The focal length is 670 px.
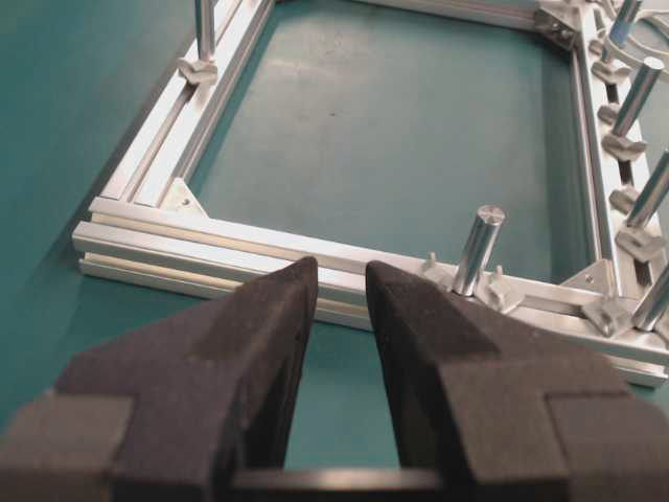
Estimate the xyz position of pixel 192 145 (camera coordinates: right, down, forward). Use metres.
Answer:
(-0.078, -0.061, 0.400)

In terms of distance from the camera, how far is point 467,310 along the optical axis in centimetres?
10.3

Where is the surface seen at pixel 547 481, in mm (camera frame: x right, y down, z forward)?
(22, 23, 64)

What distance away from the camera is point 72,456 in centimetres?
6.8

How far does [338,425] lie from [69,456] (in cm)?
24.5

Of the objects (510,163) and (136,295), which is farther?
(510,163)

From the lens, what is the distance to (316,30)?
21.04 inches

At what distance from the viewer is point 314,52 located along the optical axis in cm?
51.2

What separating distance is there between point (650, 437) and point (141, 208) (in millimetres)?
308

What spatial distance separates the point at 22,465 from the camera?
0.221ft

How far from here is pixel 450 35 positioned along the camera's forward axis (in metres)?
0.547

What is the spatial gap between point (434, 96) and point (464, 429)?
1.444ft

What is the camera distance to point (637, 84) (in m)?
0.391

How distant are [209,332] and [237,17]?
17.42 inches

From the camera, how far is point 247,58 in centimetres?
48.6

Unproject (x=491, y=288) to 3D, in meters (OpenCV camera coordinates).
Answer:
(0.082, 0.020, 0.323)

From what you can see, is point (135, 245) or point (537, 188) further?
point (537, 188)

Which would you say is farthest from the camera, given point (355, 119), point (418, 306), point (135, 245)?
point (355, 119)

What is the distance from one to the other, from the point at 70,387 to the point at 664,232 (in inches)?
16.38

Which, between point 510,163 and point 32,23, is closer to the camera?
point 510,163

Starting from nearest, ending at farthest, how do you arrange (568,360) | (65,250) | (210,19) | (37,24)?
1. (568,360)
2. (65,250)
3. (210,19)
4. (37,24)

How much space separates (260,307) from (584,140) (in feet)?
1.281

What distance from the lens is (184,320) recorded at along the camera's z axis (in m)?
0.099
